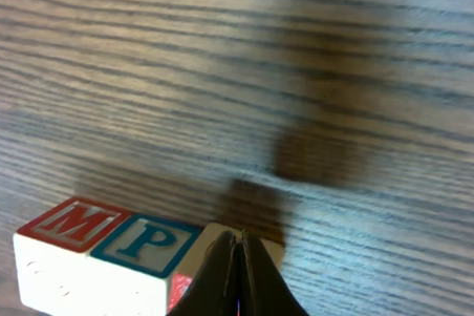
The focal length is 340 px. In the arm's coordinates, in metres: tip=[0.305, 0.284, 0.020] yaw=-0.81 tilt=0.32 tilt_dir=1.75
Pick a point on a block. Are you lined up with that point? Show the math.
Block: at (133, 259)
Spot straight below the gripper: (257, 204)
Gap right in the image ≈ -0.036 m
Gap up in the image ≈ -0.013 m
Image right, in the arm's axes = (cos(yaw), sin(yaw)) = (cos(-0.81), sin(-0.81)) = (0.689, -0.724)
Image up, in the arm's axes = (-sin(yaw), cos(yaw)) = (0.724, 0.689)
Move = gap right × image right + gap up × image up = -0.036 × (0.689, -0.724) + (-0.013) × (0.724, 0.689) = (-0.034, 0.017) m
Goal = tip + move = (0.305, 0.284) + (-0.034, 0.017) = (0.271, 0.301) m
Distance to move = √((-0.034)² + 0.017²) = 0.038 m
Lined up (within 0.02 m)? 0.038 ≥ 0.02, so no
